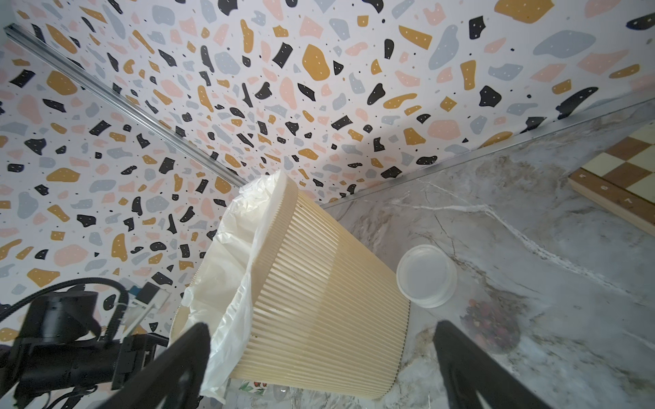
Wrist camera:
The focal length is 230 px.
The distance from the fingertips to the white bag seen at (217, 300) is 37 centimetres.
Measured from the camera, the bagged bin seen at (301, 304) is 26 centimetres away.
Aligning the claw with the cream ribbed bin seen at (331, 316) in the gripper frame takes 1 centimetre to the right and 16 centimetres down.
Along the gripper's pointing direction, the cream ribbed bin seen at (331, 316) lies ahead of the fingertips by 14 centimetres.
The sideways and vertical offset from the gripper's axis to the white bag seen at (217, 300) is 19 centimetres left and 23 centimetres down.
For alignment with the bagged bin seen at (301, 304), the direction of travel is left.
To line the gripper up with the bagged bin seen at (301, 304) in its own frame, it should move 3 centimetres left and 13 centimetres down.
